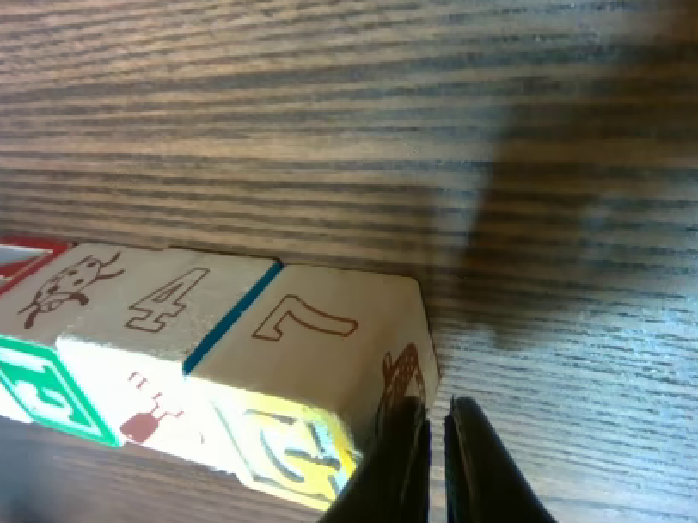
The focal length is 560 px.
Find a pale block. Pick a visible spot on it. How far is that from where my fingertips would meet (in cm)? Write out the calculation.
Where the fingertips would meet: at (432, 428), depth ≈ 9.5 cm
Pale block: at (322, 355), depth ≈ 8.6 cm
Forward = object depth - fingertip depth = 8.6 - 9.5 = -0.9 cm
Right of the fingertips ≈ -1.7 cm
Down from the fingertips ≈ -1.4 cm
Straight-line distance = √(forward² + right² + down²) = √((-0.9)² + (-1.7)² + (-1.4)²) = 2.4 cm
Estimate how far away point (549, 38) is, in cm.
6.9
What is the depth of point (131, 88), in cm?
9.9
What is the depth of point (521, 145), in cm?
7.9
